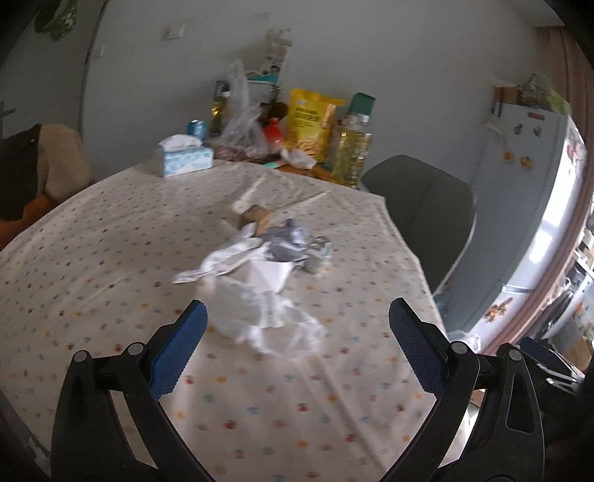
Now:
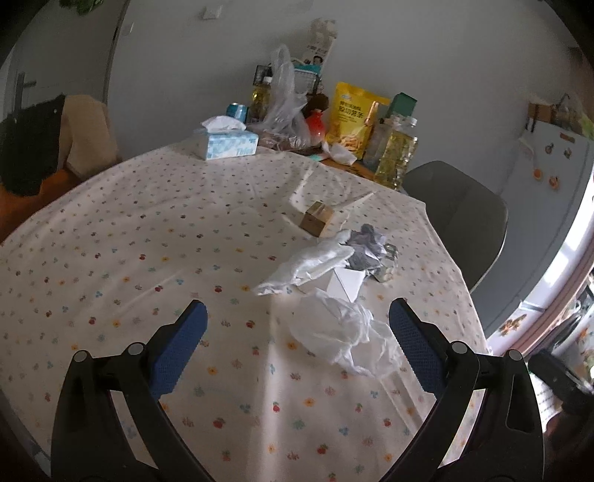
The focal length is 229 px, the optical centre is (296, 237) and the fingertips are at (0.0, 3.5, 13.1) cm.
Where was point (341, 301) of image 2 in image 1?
[246, 288]
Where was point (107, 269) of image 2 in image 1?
[74, 274]
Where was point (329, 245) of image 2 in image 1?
[236, 238]
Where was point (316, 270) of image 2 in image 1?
[229, 261]
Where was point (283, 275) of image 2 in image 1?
[196, 266]
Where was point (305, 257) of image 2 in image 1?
[215, 250]
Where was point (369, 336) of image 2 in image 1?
[283, 321]
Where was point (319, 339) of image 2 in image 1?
[233, 323]
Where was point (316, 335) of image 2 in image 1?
[231, 321]
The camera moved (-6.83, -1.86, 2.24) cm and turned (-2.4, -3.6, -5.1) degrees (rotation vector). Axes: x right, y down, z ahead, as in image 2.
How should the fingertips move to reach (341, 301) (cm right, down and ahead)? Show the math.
In image 1: (246, 288)
Lens distortion: small
Without the rotation = (246, 288) rotated by (2.4, 3.6, 5.1) degrees = (257, 274)
Parallax in x = 257 - 341 = -84 px
Pixels from centre = 257 - 296 = -39 px
Depth = (focal length · move right - pixels from centre · move ahead) / parallax = (229 · (-6.83) - (-39) · 2.24) / (-84) = (-1564.07 - (-87.36)) / (-84) = -1476.71 / (-84) = 17.6 cm
Right of the camera ≈ 3.6 cm
Down from the camera ≈ 5.2 cm
From the fingertips = (right, down, depth) - fingertips = (3.6, 5.2, 17.6) - (0.0, 3.5, 13.1) = (3.6, 1.7, 4.5) cm
Between the fingers? no
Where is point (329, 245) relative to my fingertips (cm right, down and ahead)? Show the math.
In image 1: (236, 238)
Lens distortion: small
Without the rotation = (236, 238) rotated by (2.4, 3.6, 5.1) degrees = (252, 224)
Parallax in x = 252 - 329 = -77 px
Pixels from centre = 252 - 296 = -44 px
Depth = (focal length · move right - pixels from centre · move ahead) / parallax = (229 · (-6.83) - (-44) · 2.24) / (-77) = (-1564.07 - (-98.56)) / (-77) = -1465.51 / (-77) = 19.0 cm
Right of the camera = (x - centre x) · depth / focal length = (329 - 296) · 19.0 / 229 = 2.7 cm
Down from the camera = (y - centre y) · depth / focal length = (245 - 237) · 19.0 / 229 = 0.7 cm
From the fingertips = (right, down, depth) - fingertips = (2.7, 0.7, 19.0) - (0.0, 3.5, 13.1) = (2.7, -2.8, 5.9) cm
Between the fingers? no
